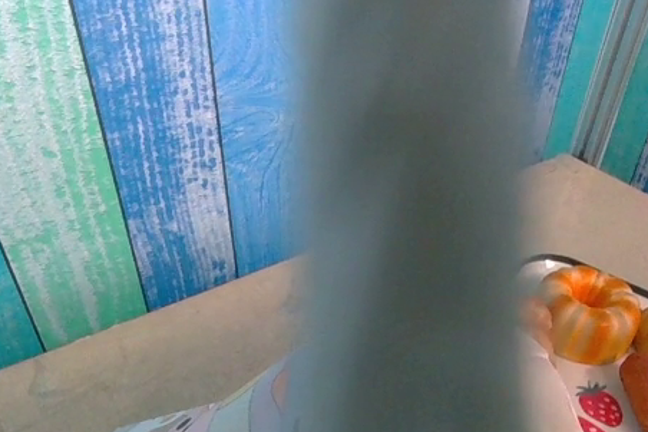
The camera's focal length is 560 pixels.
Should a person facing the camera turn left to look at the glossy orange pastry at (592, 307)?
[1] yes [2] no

1

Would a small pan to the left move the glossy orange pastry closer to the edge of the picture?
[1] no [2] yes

2

